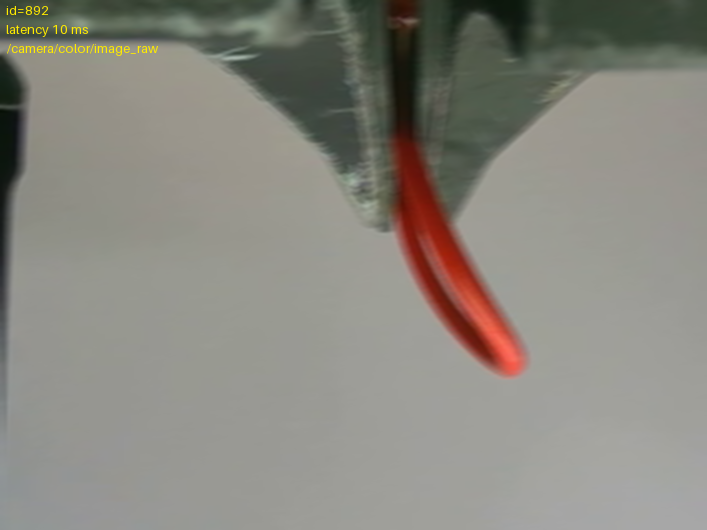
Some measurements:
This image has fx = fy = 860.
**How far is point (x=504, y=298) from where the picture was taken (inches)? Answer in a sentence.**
Seen from the camera, point (x=504, y=298) lies at a depth of 26.8 in.

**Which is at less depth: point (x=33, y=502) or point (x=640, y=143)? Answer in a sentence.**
In the depth comparison of point (x=33, y=502) and point (x=640, y=143), the closer one is point (x=33, y=502).

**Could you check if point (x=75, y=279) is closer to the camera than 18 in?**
No

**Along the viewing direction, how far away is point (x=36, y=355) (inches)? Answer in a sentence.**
The depth of point (x=36, y=355) is 22.6 in.

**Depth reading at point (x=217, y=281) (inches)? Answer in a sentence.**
Seen from the camera, point (x=217, y=281) lies at a depth of 24.8 in.

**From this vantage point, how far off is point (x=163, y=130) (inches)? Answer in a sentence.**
Looking through the camera, point (x=163, y=130) is about 26.7 in away.

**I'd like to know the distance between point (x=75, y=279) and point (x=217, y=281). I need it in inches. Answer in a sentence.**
The distance of point (x=75, y=279) from point (x=217, y=281) is about 3.8 in.

